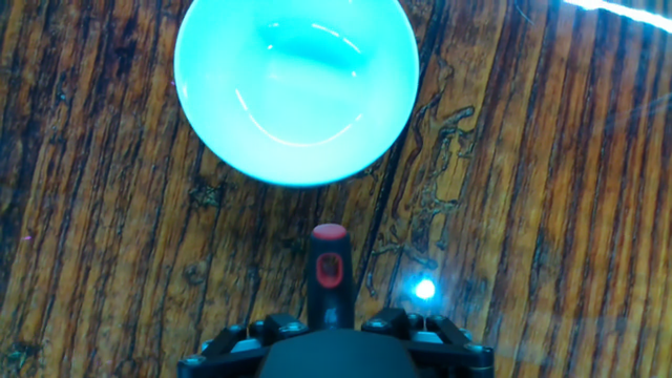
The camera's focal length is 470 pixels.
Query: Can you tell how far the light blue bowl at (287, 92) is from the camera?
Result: 36.5cm
